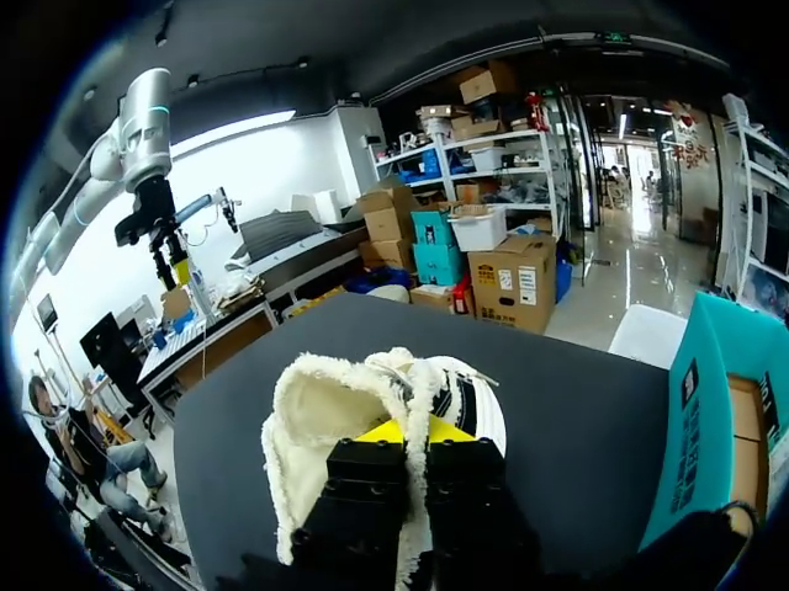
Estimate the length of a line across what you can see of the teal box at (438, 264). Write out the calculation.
Physical span ~ 28.0 cm
Edges: (438, 245), (438, 285)
Span in the image = 285 - 245 = 40 px
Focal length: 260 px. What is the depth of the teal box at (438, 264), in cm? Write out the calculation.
Distance = focal length * physical span / span in the image = 260 * 28.0 / 40 = 182.0 cm
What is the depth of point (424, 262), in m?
1.794
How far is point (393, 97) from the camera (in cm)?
275.5
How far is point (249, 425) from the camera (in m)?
0.381
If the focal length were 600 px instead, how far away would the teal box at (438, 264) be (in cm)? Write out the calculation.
Distance = focal length * physical span / span in the image = 600 * 28.0 / 40 = 420.0 cm
